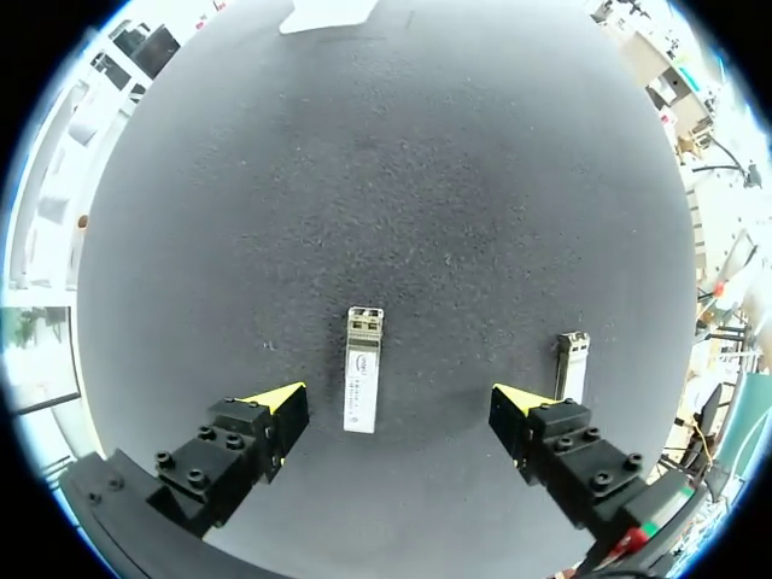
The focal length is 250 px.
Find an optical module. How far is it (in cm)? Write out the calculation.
Location: (363, 368)
Opposite edges: (345, 368), (379, 371)
Size in pixels = √((379 - 345)² + (371 - 368)²) = 34 px
Physical size ≈ 1.4 cm
Depth = focal length × physical size / size in pixels = 250 × 1.4 / 34 = 10.3 cm
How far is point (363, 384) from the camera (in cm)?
9.9
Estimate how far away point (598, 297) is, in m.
0.108
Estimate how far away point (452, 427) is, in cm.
10.3
